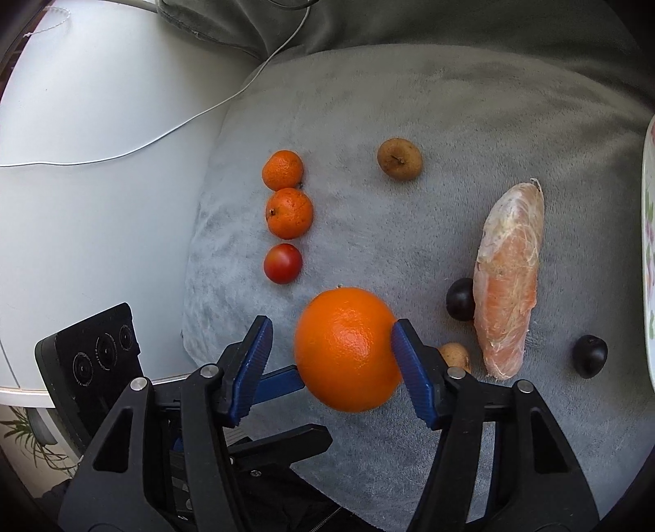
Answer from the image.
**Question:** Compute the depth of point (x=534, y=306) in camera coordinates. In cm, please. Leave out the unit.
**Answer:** 9.5

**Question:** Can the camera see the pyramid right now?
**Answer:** no

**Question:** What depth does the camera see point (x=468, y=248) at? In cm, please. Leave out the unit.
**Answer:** 13.1

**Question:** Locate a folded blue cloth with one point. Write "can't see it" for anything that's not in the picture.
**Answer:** can't see it

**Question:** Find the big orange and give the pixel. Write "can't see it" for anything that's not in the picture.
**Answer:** (x=346, y=348)

